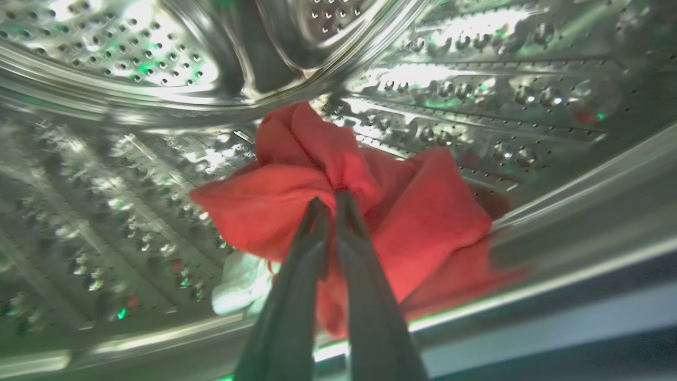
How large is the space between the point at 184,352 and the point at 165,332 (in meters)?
0.02

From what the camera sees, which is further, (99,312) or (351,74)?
(351,74)

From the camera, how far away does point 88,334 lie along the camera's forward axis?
12.3cm

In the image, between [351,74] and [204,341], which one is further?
[351,74]

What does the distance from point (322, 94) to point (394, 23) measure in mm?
122

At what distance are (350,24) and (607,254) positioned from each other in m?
0.33

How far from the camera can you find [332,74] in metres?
0.36

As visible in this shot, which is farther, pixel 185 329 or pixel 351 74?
pixel 351 74

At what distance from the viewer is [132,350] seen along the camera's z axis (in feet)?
0.41

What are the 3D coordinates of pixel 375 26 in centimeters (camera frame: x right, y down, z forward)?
(4.8, -19.4, 31.8)

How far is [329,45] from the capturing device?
0.33 metres

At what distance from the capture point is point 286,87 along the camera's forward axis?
359mm

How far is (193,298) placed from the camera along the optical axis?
16.1cm

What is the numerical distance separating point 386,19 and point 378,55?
0.133 feet

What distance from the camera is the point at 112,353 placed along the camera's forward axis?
0.394 feet

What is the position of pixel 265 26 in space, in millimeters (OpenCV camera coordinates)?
(-81, -181, 297)

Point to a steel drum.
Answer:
(131, 64)

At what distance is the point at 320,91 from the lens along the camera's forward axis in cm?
35.8
